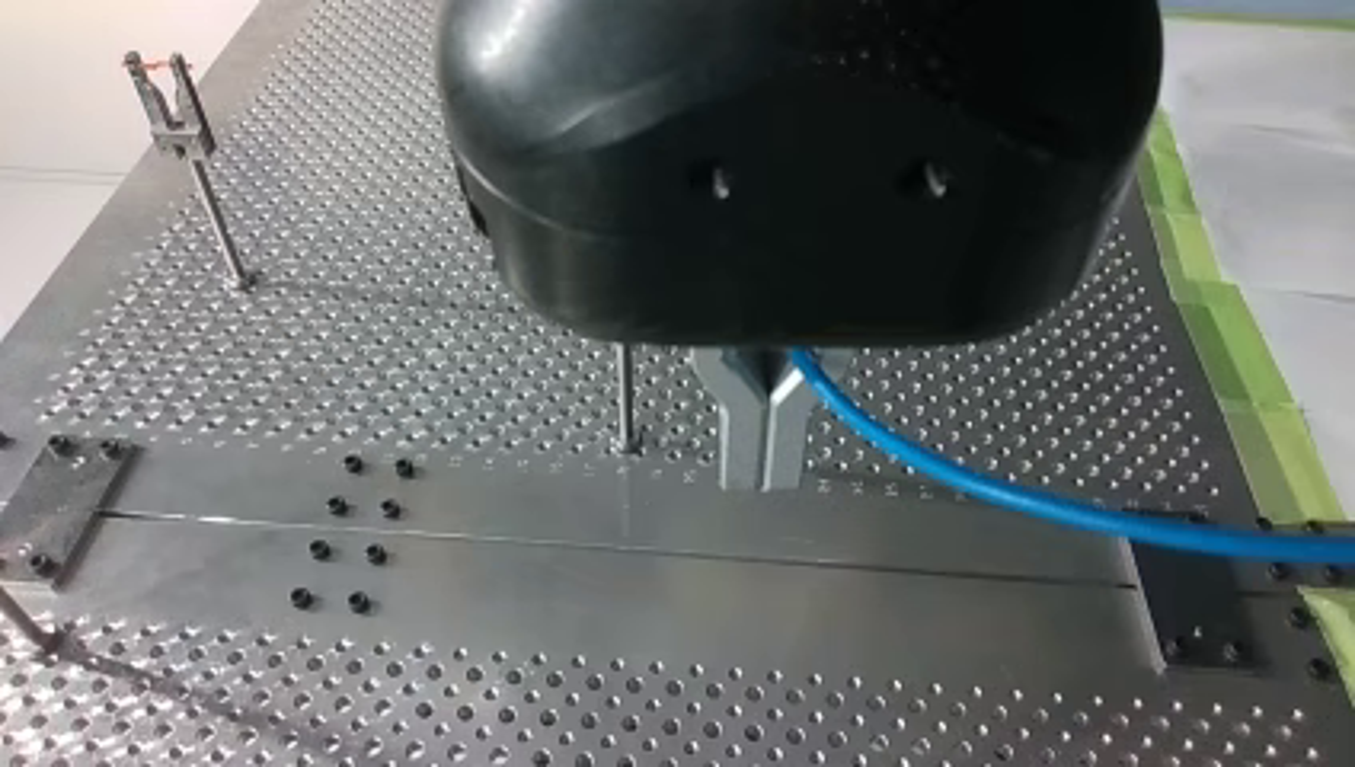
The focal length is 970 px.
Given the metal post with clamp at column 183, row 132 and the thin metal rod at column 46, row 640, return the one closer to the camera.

the thin metal rod

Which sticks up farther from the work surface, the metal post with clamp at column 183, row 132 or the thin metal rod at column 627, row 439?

the metal post with clamp

